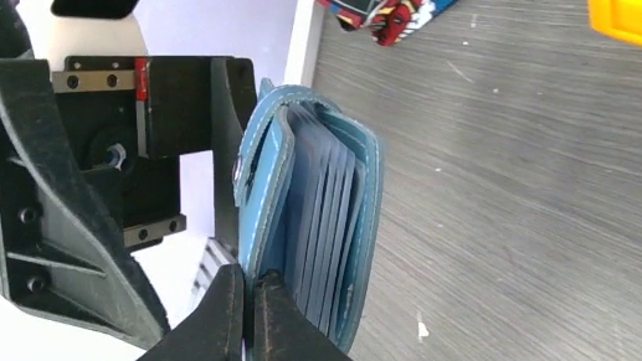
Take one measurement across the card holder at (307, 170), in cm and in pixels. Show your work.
Real size ≈ 3.7 cm
Opposite edges: (236, 204), (377, 227)
Size in the image = √((377 - 236)² + (227 - 204)²) = 143 px
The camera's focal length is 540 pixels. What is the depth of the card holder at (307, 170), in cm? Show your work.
Distance from the camera = focal length · real size / size in the image = 540 · 3.7 / 143 = 14.0 cm
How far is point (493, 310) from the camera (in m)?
0.364
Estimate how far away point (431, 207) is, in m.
0.427
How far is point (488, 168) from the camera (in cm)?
38.5
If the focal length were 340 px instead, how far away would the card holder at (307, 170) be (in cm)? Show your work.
Distance from the camera = focal length · real size / size in the image = 340 · 3.7 / 143 = 8.8 cm
